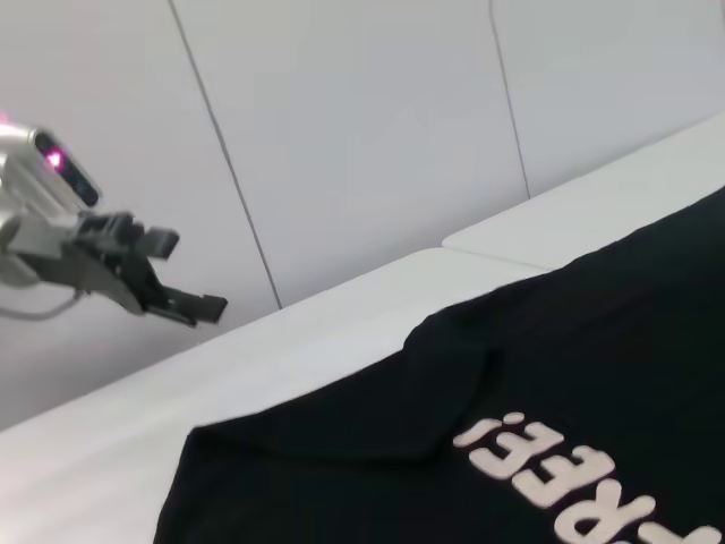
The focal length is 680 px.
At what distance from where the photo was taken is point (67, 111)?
29.76 inches

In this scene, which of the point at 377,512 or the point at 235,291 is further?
the point at 235,291

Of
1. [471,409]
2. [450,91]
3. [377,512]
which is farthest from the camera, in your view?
[450,91]

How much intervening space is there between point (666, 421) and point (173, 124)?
61.8cm

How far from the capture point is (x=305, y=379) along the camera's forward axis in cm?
61.4

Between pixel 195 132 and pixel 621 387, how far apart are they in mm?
566

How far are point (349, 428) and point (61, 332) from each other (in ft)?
1.465

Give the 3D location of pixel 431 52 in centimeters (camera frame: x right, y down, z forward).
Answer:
(8.1, -28.8, 89.6)

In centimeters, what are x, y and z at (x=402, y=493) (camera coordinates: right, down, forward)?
(2.0, 13.1, 41.2)

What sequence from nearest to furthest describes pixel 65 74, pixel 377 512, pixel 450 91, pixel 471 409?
pixel 377 512 < pixel 471 409 < pixel 65 74 < pixel 450 91

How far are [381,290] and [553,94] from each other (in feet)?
1.363

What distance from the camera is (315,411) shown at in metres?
0.534

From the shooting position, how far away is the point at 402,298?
2.436ft

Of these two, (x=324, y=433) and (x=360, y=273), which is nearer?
(x=324, y=433)

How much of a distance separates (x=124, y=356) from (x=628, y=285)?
56.7cm

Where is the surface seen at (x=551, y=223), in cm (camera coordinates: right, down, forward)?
(22.2, -6.1, 83.8)

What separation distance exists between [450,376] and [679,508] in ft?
0.697

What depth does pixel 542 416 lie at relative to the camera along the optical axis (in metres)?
0.448

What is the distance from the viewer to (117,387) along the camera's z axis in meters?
0.738

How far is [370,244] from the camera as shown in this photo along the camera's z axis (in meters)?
0.924

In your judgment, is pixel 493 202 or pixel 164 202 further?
pixel 493 202

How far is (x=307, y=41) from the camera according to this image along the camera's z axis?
835 mm

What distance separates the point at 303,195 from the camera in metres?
0.874
